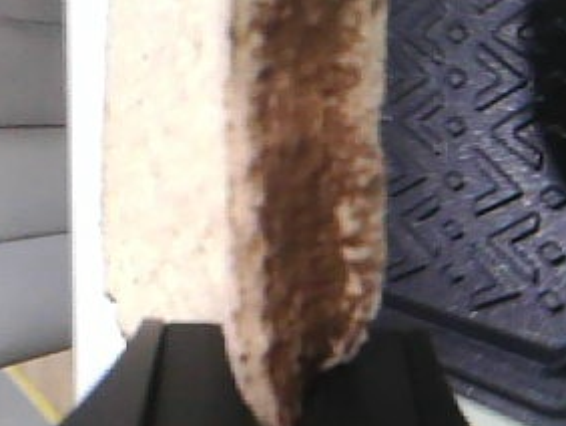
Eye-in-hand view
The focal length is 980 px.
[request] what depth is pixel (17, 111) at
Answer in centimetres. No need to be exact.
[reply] Somewhere near 107 centimetres.
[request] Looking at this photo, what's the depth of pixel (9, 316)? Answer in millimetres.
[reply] Around 1020 millimetres.
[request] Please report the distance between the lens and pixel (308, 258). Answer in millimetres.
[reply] 99 millimetres.
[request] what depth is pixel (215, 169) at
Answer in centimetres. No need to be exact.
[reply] The depth is 12 centimetres.
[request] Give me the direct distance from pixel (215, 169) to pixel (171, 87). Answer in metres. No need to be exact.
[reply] roughly 0.03 metres
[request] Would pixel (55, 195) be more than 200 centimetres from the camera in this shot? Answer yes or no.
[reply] No.
